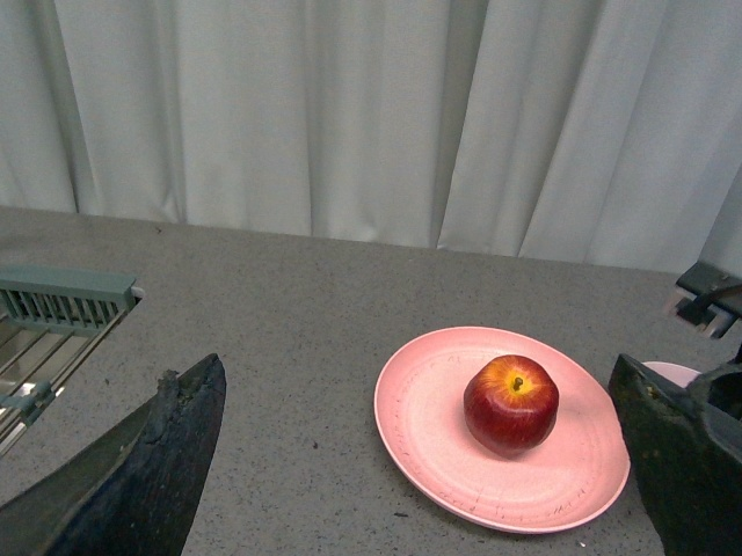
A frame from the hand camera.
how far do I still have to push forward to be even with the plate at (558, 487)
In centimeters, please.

17.0 centimeters

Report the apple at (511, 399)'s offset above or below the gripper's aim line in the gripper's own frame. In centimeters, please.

Down by 20.2 centimeters

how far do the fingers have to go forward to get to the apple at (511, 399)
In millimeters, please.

200 millimeters

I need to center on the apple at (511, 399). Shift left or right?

Right

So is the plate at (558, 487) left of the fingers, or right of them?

Right

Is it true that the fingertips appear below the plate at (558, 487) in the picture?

No

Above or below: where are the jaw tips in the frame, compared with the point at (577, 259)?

Below

